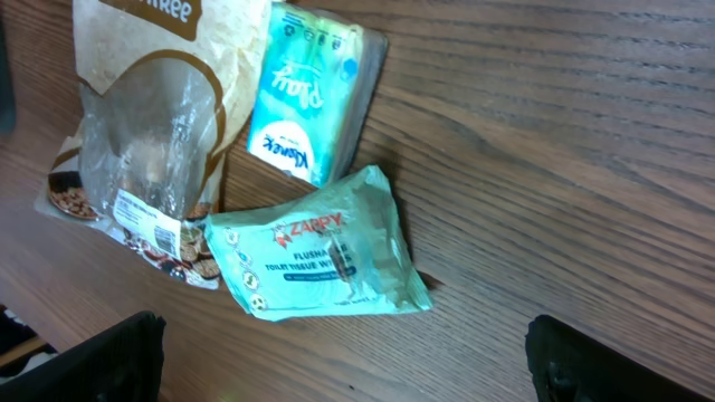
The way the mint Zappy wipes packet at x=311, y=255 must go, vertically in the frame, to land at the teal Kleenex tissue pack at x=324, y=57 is up.
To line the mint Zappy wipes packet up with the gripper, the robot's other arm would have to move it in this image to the right.
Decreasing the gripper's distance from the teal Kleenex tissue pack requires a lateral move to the left.
